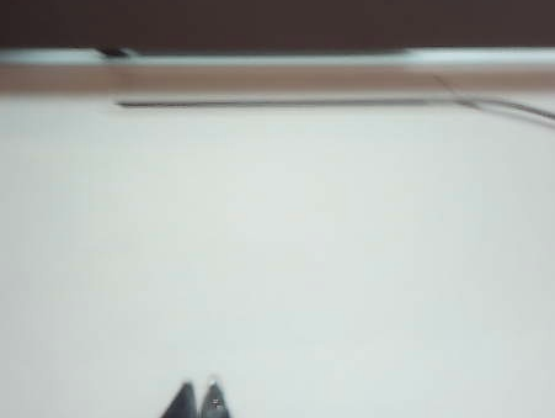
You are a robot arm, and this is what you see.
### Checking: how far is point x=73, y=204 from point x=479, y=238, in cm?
Around 29.9 cm

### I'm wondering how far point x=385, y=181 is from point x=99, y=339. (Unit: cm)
Around 26.4 cm

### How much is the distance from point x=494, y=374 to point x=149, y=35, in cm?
Around 54.8 cm

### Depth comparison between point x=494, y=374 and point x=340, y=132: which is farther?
Point x=340, y=132

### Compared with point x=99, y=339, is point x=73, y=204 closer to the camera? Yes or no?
No

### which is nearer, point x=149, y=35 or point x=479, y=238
Point x=479, y=238

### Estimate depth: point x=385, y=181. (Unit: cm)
Around 46.7 cm

